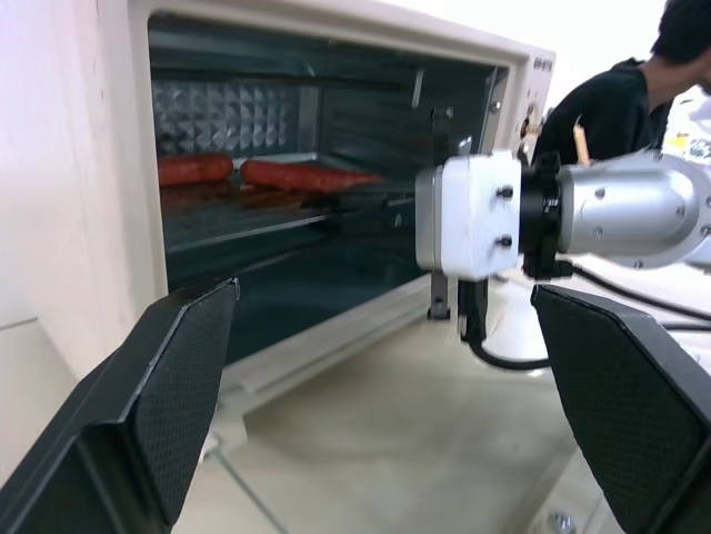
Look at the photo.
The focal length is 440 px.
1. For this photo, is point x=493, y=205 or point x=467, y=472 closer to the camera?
point x=493, y=205
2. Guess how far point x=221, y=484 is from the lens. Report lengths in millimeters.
200 mm
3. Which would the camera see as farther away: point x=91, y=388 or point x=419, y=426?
point x=419, y=426
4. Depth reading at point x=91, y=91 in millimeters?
131 mm
